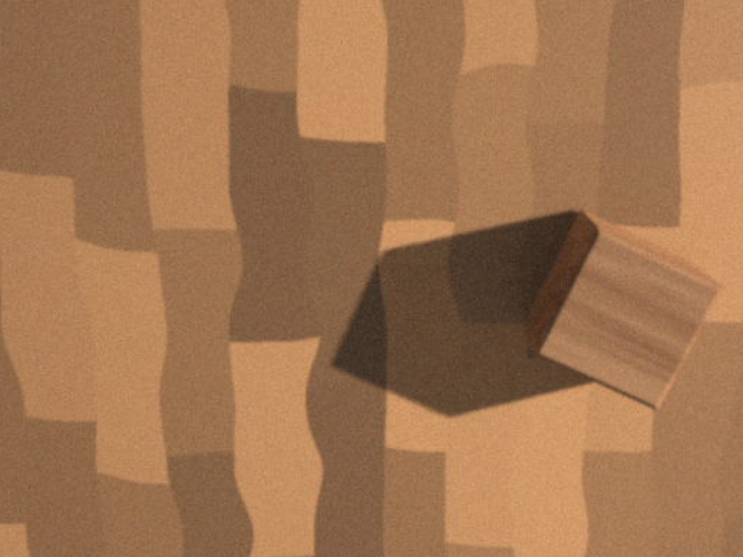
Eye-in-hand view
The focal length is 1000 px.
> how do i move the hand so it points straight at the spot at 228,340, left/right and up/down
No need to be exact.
Left: 6 cm, up: 0 cm
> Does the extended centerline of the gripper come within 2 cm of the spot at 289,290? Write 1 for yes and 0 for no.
0
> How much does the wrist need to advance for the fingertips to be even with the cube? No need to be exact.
7 cm
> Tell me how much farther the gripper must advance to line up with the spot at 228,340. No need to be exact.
9 cm
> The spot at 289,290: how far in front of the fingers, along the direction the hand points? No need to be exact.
9 cm
